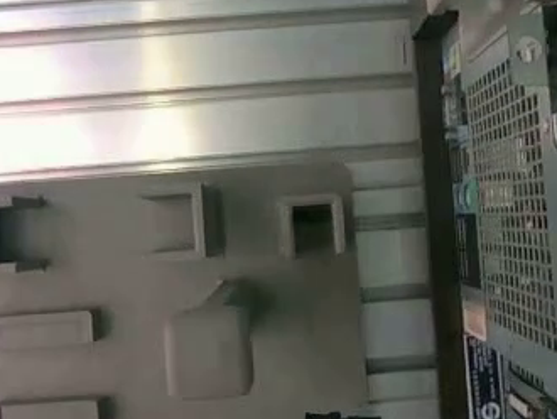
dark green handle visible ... no
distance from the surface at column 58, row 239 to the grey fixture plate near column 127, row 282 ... 4.5 cm
